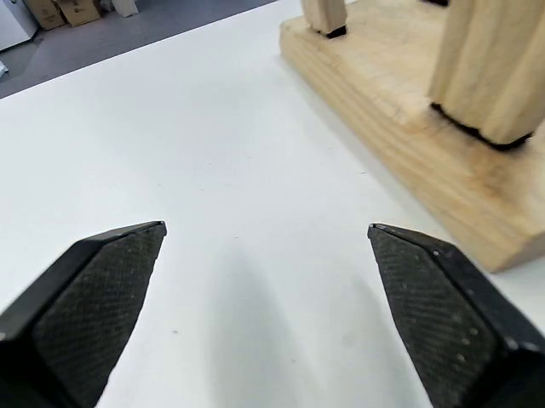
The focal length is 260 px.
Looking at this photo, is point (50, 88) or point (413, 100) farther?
point (50, 88)

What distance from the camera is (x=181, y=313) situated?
0.108m

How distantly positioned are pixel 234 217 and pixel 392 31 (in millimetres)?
174

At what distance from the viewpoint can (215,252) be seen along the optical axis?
0.405ft

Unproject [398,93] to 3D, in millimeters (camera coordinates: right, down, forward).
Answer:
(67, -66, 137)

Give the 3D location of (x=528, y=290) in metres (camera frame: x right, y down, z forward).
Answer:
(0.091, 0.026, 0.090)

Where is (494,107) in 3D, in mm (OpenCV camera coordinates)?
(85, -42, 98)

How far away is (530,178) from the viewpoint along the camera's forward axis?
96mm

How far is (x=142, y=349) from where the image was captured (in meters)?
0.101

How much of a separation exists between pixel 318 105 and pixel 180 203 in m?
0.115

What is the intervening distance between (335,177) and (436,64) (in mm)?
64

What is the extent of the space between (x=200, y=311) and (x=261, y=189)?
7.0 cm

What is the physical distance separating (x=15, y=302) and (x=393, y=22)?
25.4 cm

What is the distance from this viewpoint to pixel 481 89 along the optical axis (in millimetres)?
97

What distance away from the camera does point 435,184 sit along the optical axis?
113 mm

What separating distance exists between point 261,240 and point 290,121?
95 mm

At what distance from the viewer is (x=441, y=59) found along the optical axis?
106mm

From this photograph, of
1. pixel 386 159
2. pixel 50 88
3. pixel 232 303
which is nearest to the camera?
pixel 232 303

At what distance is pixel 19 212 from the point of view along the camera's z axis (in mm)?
163

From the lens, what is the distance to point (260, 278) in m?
0.112

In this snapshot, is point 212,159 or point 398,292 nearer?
point 398,292

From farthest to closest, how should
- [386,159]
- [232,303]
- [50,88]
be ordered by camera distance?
[50,88] > [386,159] > [232,303]

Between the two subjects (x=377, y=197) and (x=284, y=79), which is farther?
(x=284, y=79)
